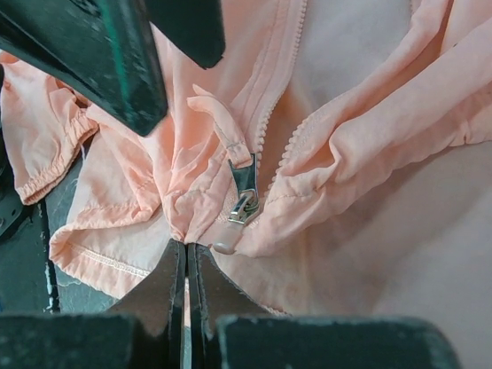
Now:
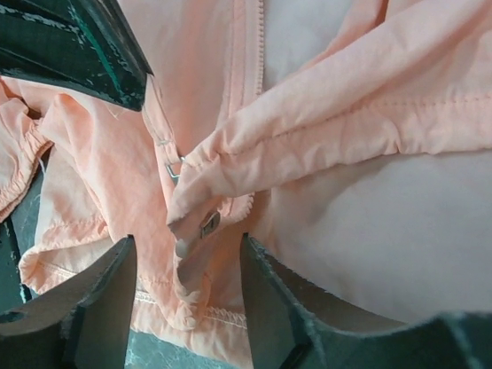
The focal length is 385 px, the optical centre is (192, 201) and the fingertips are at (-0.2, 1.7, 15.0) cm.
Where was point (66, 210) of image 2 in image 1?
[102, 194]
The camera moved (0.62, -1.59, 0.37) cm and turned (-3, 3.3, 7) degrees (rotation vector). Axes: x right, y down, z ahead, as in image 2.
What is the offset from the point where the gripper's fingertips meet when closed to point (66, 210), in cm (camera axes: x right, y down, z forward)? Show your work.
Same point in image 1: (102, 194)
Lens distortion: small
Without the rotation = (102, 194) rotated by (3, -3.3, -7) degrees = (77, 186)
Parallax in y = 186 - 210 = -24 px
Pixels from centre = 186 - 201 = -15 px
Depth = (focal length × move down - pixels from centre × move ahead) / parallax = (385 × (-1.59) - (-15) × 0.37) / (-24) = (-612.15 - (-5.55)) / (-24) = -606.6 / (-24) = 25.3 cm
Right of the camera = (x - centre x) × depth / focal length = (66 - 192) × 25.3 / 385 = -8.3 cm
Down from the camera = (y - centre y) × depth / focal length = (210 - 201) × 25.3 / 385 = 0.6 cm
Offset = (right, down, depth) - fingertips = (-8.3, 0.6, 25.3) - (-0.2, 1.7, 15.0) = (-8.1, -1.1, 10.3) cm
Between the fingers? no
